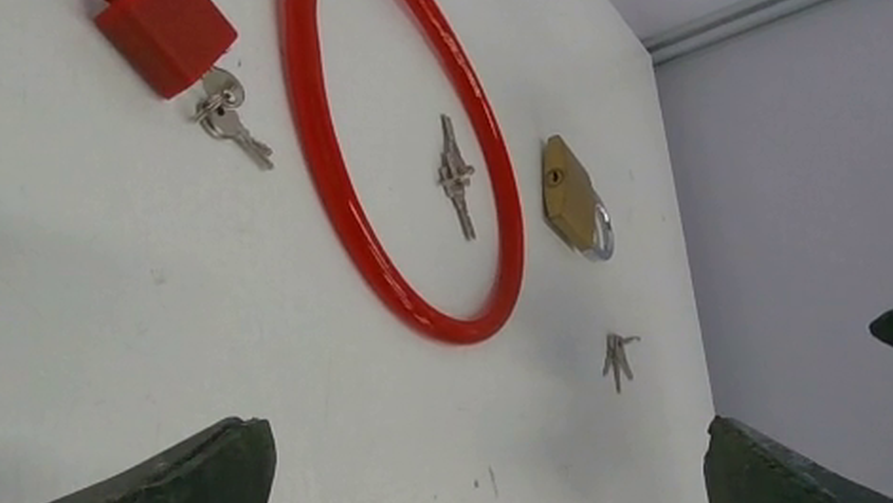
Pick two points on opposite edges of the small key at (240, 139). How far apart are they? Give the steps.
True span: about 2.8 cm
Edges: (212, 112), (269, 168)
Span in pixels = sqrt((269 - 212)^2 + (168 - 112)^2) = 80 px
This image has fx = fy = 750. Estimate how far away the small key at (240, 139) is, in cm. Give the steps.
Distance from the camera = focal length * true span / span in pixels = 750 * 2.8 / 80 = 26.2 cm
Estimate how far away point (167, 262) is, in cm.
23.1
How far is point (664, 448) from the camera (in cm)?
62.3
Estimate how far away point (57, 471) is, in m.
0.189
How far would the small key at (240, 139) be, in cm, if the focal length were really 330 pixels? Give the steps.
Distance from the camera = focal length * true span / span in pixels = 330 * 2.8 / 80 = 11.5 cm
